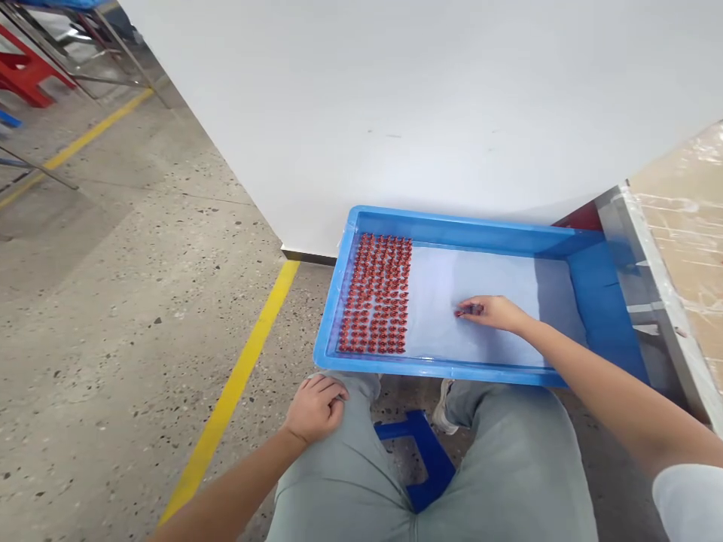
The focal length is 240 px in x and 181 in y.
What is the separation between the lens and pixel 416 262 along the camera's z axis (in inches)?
22.65

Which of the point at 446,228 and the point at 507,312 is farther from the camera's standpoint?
the point at 446,228

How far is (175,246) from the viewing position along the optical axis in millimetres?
1253

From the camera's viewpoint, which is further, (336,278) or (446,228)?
(446,228)

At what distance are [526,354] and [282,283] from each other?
3.163 feet

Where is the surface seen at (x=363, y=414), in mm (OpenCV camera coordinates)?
(2, 358, 433)

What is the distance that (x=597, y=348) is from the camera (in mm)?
489

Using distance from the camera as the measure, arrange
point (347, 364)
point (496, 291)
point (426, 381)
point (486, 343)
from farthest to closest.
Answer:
point (426, 381)
point (496, 291)
point (486, 343)
point (347, 364)

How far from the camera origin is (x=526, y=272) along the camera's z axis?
575 millimetres

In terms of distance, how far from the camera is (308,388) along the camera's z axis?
42.1 centimetres

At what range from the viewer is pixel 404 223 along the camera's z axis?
0.561 metres

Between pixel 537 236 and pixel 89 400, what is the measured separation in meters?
1.748

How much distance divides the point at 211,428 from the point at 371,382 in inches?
26.50

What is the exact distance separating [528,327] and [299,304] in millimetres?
877

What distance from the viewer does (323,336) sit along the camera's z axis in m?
0.391

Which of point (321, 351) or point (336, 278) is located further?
point (336, 278)

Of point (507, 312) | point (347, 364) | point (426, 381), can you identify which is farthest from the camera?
point (426, 381)

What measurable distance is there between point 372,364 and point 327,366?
6.8 cm

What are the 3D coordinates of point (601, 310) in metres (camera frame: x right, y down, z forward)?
(0.544, 0.118, 0.495)

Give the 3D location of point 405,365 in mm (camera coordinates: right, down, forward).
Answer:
(70, 203, 369)

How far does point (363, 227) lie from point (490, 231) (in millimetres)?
307

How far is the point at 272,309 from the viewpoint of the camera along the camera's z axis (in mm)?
1061

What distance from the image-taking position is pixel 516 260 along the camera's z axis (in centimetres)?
58.5
